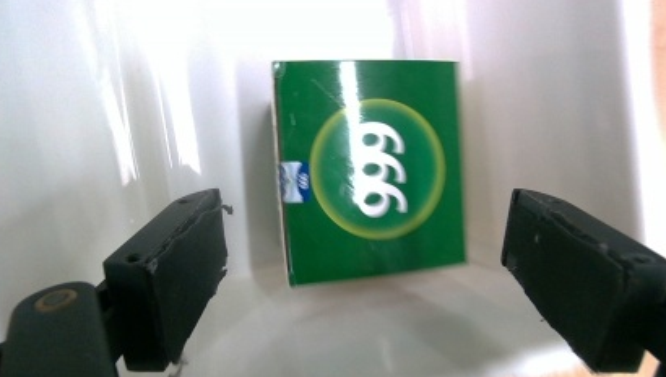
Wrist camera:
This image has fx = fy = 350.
[request] Looking at this photo, what's the depth of the spot at (627, 158), in cm? Tell me briefly.
[reply] Close to 26.3 cm.
[request] Looking at this photo, what's the depth of the spot at (54, 93), in cm? Tell me briefly.
[reply] Close to 18.9 cm.
[request] Looking at this photo, what's the depth of the spot at (109, 17), in cm? Tell me briefly.
[reply] Close to 19.4 cm.
[request] Looking at this photo, what's the depth of the spot at (577, 88), in cm? Tell me briefly.
[reply] Close to 25.1 cm.
[request] Looking at this photo, what's the depth of the spot at (47, 171), in cm? Tell me briefly.
[reply] Close to 19.0 cm.
[request] Looking at this photo, what's the depth of the spot at (142, 52), in cm? Tell me briefly.
[reply] Close to 19.6 cm.
[request] Can you tell how far the spot at (665, 225) is from the camera, in cm? Tell me briefly.
[reply] 27.0 cm or so.
